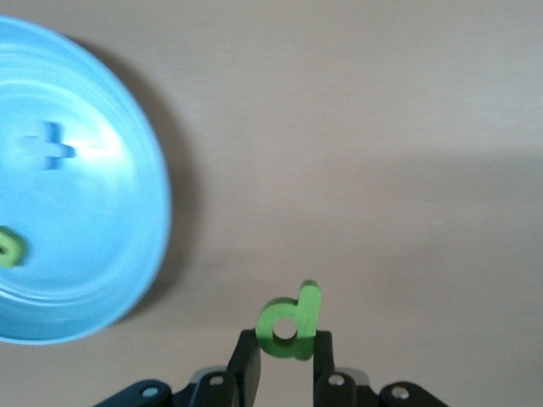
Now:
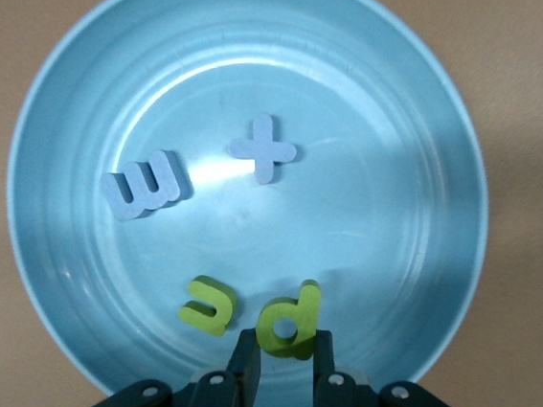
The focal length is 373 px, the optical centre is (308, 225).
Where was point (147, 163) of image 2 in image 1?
out of view
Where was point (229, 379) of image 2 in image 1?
on the gripper
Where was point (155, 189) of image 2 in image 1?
out of view
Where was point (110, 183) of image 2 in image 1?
out of view
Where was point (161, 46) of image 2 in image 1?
out of view
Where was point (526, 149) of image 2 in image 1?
[228, 174]
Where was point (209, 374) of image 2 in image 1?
on the gripper
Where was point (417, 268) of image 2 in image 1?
[141, 242]
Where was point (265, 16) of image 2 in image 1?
[45, 54]
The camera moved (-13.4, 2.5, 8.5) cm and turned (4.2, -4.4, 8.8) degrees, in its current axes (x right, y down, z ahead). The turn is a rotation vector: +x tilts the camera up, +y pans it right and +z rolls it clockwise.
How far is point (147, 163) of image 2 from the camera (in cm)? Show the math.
Same point in image 1: out of view, so can't triangulate
Depth by eye ≈ 17.2 cm
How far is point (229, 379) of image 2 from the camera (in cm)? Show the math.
Same point in image 1: it moves with the camera, so can't triangulate
Depth by eye ≈ 11.8 cm
